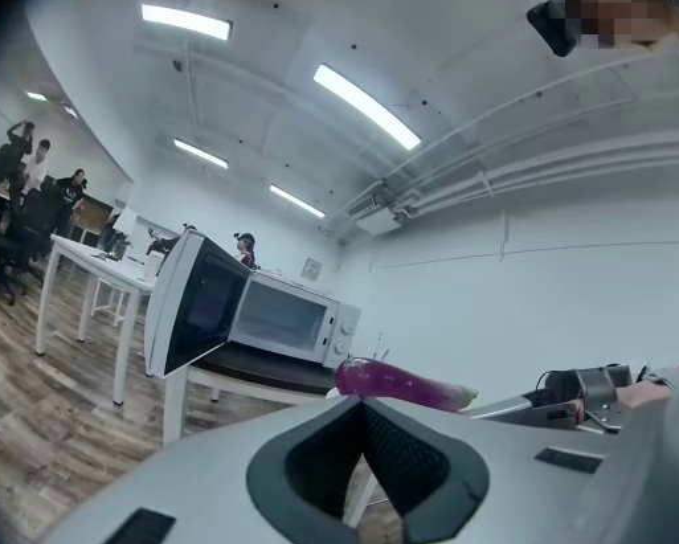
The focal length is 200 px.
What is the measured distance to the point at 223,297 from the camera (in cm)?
48.6

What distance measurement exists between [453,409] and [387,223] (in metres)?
3.61

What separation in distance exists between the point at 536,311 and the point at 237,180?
5.52m

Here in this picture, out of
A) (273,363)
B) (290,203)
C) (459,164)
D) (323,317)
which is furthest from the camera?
(290,203)

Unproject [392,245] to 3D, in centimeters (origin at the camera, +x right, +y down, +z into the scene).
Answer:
(99.0, -51.4, 368.8)

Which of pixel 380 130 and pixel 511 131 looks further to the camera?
pixel 380 130

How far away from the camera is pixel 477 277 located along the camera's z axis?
6.366 ft

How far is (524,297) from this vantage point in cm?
138.9

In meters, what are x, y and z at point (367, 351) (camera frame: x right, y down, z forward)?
(0.426, 1.266, 2.996)

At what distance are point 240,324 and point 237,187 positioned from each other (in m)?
4.76

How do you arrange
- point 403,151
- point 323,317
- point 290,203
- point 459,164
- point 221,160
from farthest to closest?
point 290,203 → point 221,160 → point 403,151 → point 459,164 → point 323,317

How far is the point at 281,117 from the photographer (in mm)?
2724

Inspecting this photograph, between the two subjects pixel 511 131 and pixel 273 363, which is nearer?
pixel 273 363

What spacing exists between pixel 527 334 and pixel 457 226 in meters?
1.74

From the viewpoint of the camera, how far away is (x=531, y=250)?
1.49 metres

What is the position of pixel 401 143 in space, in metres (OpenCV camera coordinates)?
(0.602, -1.348, 1.846)

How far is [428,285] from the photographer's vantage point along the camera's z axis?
2536 millimetres

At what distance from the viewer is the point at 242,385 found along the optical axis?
0.44 meters

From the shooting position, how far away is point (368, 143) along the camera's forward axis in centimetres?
266.9

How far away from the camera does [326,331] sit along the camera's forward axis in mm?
702

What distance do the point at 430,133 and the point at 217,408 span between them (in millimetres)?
3584

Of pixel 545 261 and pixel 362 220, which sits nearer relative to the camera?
pixel 545 261

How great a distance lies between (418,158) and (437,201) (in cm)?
75.8
